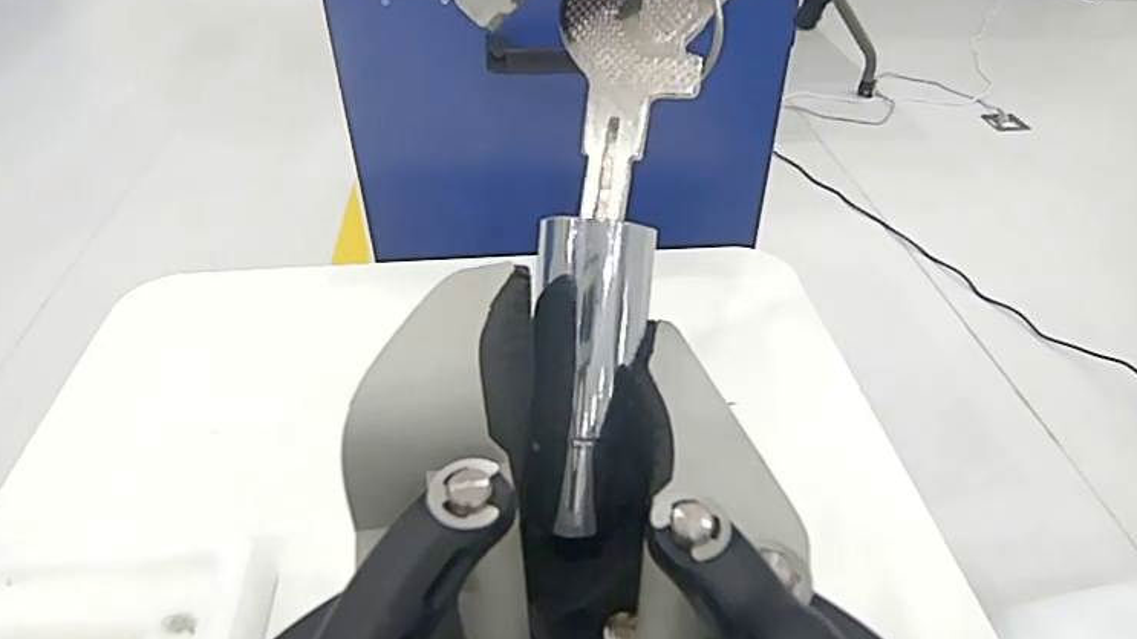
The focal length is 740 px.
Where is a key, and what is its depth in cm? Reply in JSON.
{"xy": [629, 29], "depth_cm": 12.1}
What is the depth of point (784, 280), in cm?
65.5
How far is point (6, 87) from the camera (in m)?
2.463
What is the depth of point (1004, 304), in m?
1.659
